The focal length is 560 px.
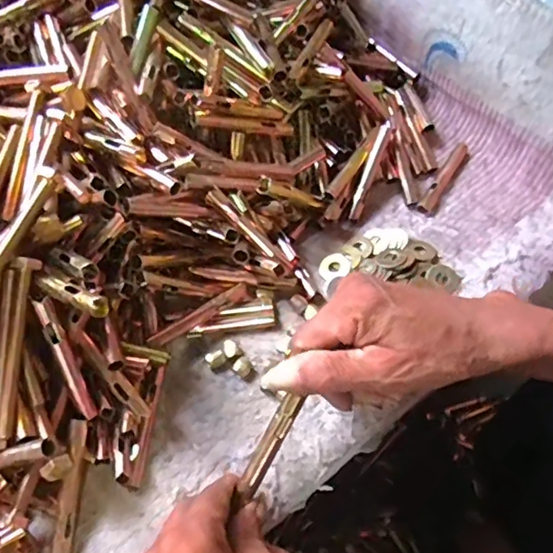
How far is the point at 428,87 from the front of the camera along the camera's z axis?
1.762ft

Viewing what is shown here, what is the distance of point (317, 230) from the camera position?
476mm

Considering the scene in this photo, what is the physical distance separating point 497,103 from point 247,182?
0.752 feet

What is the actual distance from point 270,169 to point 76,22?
205mm

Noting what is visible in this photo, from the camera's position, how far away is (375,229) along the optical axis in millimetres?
472

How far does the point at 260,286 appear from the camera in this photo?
43.3 centimetres

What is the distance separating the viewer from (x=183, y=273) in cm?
43.0

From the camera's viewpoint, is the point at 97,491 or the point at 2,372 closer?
the point at 2,372

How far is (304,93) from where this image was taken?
18.71 inches

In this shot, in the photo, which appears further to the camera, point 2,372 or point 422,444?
point 422,444

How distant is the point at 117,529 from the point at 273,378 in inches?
5.73

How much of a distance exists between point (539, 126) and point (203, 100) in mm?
274

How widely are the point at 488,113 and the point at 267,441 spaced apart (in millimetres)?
353

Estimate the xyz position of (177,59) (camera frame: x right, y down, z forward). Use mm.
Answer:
(-79, -173, 448)

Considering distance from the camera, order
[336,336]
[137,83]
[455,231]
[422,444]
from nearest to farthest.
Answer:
1. [336,336]
2. [137,83]
3. [455,231]
4. [422,444]

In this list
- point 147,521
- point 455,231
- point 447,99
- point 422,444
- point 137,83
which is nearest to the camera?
point 147,521

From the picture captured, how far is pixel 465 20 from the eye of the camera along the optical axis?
1.538 feet

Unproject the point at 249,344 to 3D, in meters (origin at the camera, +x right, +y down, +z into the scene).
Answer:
(-0.021, 0.051, 0.425)

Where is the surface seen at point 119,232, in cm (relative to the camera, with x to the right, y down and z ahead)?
(-10.4, -2.9, 37.1)

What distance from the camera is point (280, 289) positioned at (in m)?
0.434

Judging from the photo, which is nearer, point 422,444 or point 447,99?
point 447,99

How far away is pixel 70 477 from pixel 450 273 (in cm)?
30.9

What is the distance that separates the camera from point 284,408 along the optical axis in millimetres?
319
